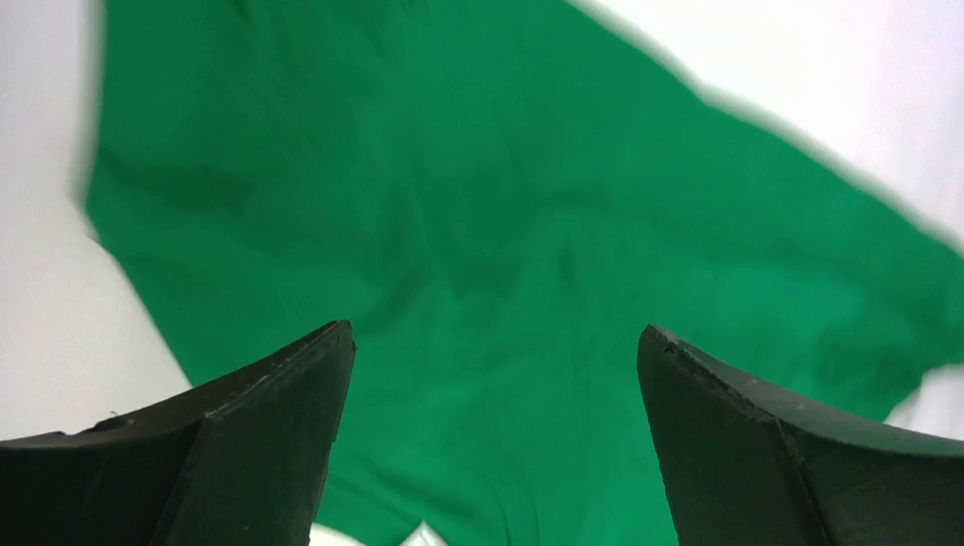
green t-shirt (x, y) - (512, 226)
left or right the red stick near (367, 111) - No red stick in view.
